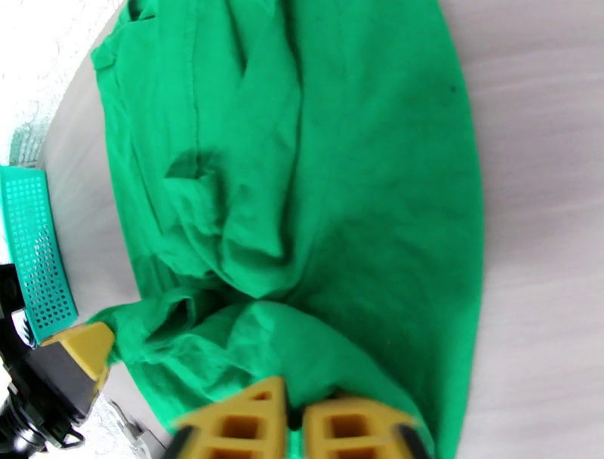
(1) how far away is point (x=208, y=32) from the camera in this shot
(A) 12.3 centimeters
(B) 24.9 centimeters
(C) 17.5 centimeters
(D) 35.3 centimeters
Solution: A
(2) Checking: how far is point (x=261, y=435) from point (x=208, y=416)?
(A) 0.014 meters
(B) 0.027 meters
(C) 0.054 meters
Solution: A
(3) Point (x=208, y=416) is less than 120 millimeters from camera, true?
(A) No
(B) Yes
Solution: B
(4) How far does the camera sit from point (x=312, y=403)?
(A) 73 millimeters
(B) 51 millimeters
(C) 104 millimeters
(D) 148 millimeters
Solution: A
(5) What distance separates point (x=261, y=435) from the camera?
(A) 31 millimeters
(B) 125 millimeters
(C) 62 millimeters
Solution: C
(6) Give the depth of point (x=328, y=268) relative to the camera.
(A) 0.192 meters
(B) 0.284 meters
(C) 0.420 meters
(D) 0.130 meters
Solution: D
